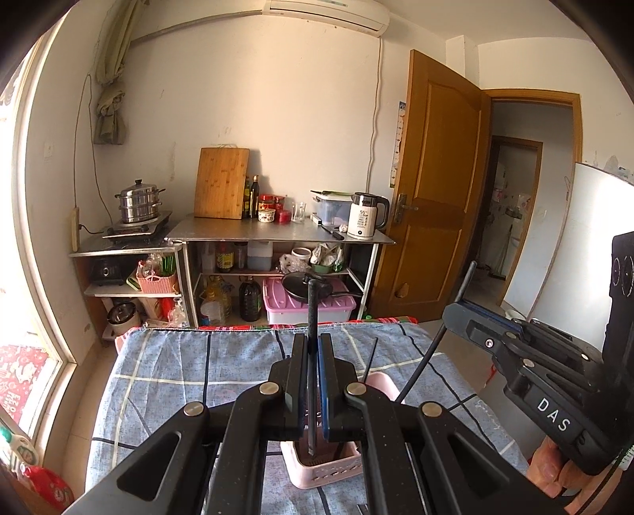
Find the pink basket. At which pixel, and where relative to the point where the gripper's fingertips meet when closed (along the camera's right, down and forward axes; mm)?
(329, 472), offset (20, 217, 111)

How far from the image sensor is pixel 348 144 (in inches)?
56.68

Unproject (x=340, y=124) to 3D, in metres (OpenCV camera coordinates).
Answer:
(0.170, -1.004, 1.363)

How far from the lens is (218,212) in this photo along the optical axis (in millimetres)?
1365

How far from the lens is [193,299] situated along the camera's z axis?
3.992 feet

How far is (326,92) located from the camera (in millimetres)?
1235

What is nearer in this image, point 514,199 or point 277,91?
point 277,91

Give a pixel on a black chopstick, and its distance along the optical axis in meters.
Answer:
[312, 317], 0.124 meters

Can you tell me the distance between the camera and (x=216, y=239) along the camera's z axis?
1078 mm

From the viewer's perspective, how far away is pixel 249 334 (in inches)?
21.36

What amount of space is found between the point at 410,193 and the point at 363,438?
1.481 metres

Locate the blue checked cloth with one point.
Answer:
[178,364]

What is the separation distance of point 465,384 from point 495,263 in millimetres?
3694

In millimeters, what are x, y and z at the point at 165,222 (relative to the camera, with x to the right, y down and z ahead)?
(-837, -312, 1163)

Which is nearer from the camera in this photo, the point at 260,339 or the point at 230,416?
the point at 230,416

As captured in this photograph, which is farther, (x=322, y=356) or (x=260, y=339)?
(x=260, y=339)

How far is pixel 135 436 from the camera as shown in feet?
0.833

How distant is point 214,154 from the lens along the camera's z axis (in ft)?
4.081

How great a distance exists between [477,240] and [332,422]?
3500mm

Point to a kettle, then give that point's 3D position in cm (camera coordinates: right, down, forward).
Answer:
(367,216), at (27.3, -31.7, 121.2)

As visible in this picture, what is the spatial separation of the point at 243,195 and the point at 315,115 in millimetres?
689
